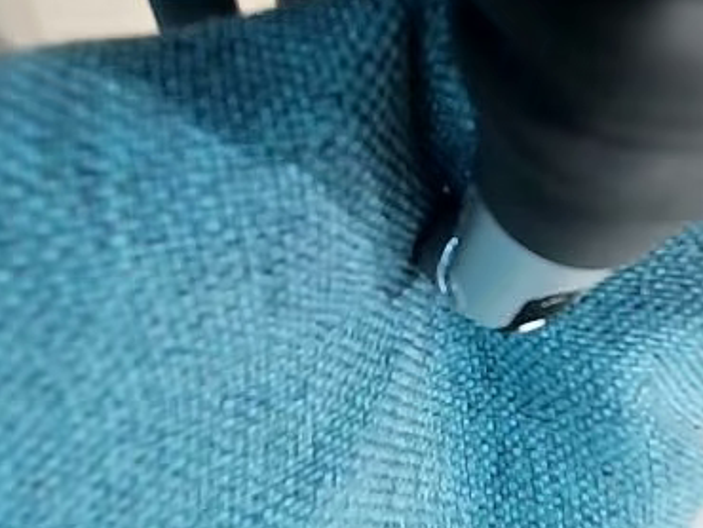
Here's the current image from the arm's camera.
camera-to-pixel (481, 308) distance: 9 cm
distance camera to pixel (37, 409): 7 cm
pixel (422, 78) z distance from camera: 9 cm
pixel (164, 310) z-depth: 8 cm
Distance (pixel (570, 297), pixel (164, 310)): 6 cm
